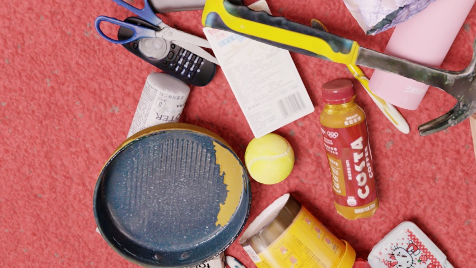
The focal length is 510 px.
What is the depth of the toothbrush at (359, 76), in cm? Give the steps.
Opposite edges: (313, 19), (408, 133)
Real span parallel to the image plane ≈ 18.6 cm
Apparent span = √((408 − 313)² + (133 − 19)²) = 148 px
Depth = focal length × real span / apparent span = 510 × 18.6 / 148 = 64.1 cm
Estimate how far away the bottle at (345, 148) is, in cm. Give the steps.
Opposite edges: (336, 78), (358, 218)
Real span parallel to the image plane ≈ 17.9 cm
Apparent span = √((358 − 336)² + (218 − 78)²) = 142 px
Depth = focal length × real span / apparent span = 510 × 17.9 / 142 = 64.3 cm
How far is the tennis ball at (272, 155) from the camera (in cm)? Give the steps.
Opposite edges: (270, 133), (270, 184)
Real span parallel to the image plane ≈ 6.7 cm
Apparent span = 184 − 133 = 51 px
Depth = focal length × real span / apparent span = 510 × 6.7 / 51 = 67.0 cm
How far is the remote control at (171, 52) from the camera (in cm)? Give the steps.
Opposite edges: (119, 27), (209, 82)
Real span parallel to the image plane ≈ 13.8 cm
Apparent span = √((209 − 119)² + (82 − 27)²) = 105 px
Depth = focal length × real span / apparent span = 510 × 13.8 / 105 = 67.0 cm
